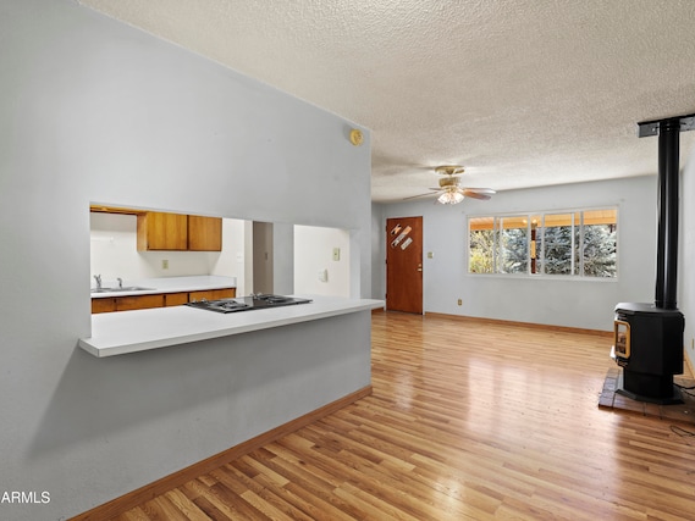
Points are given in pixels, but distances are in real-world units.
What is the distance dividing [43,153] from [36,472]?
1.33 m

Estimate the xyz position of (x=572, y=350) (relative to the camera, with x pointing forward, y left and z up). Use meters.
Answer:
(4.83, -2.89, -1.16)

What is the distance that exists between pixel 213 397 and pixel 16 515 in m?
0.89

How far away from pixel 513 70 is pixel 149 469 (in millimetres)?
3005

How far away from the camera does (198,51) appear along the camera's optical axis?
6.95ft

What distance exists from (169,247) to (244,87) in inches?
112

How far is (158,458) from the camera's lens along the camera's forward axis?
1972mm

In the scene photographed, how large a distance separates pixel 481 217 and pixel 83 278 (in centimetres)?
639

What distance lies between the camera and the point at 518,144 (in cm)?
382

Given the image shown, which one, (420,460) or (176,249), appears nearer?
(420,460)

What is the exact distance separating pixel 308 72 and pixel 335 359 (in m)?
2.08

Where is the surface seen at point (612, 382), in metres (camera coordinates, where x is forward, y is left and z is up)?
(3.56, -2.51, -1.16)

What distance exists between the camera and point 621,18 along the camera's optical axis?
69.7 inches

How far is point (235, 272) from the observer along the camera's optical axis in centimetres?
496

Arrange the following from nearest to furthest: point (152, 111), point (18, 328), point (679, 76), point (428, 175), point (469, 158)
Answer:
point (18, 328)
point (152, 111)
point (679, 76)
point (469, 158)
point (428, 175)

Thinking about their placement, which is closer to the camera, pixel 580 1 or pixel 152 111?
pixel 580 1

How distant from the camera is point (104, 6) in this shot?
1.74 metres

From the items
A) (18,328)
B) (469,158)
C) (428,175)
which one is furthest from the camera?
(428,175)

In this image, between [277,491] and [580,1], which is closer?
[580,1]

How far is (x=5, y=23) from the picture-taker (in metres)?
1.53

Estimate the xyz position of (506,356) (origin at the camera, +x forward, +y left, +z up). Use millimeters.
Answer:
(4591, -1932, -1174)

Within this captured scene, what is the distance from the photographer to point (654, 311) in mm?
3053

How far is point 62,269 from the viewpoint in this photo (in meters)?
1.68
